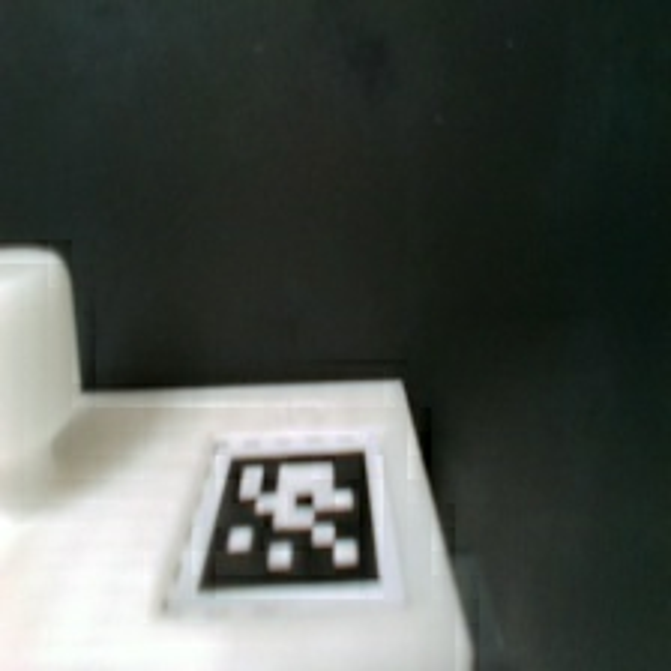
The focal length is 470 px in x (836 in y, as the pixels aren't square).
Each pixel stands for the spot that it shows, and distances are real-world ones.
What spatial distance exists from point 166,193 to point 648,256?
0.282 feet

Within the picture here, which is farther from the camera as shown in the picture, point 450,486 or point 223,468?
point 450,486

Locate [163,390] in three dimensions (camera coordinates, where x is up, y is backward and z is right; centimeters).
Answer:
(-0.6, -8.8, -3.3)

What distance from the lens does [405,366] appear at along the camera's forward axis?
8.8cm

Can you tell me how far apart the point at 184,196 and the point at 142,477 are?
2.9cm

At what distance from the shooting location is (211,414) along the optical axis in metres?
0.079

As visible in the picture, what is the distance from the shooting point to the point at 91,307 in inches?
3.41

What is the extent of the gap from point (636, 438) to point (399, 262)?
0.050 meters

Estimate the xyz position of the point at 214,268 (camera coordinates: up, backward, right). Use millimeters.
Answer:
(6, -85, -23)

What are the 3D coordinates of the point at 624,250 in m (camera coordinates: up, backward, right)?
(0.008, -0.085, 0.051)

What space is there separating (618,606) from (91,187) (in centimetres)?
11.0

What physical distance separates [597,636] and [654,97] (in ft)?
0.196

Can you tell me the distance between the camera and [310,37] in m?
0.079

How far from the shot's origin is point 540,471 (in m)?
0.091

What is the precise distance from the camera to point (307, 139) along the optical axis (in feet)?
0.268

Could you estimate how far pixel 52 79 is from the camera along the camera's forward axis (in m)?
0.080

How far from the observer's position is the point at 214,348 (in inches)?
3.45

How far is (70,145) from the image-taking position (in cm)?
8.2

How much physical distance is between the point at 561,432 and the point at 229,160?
0.222 ft
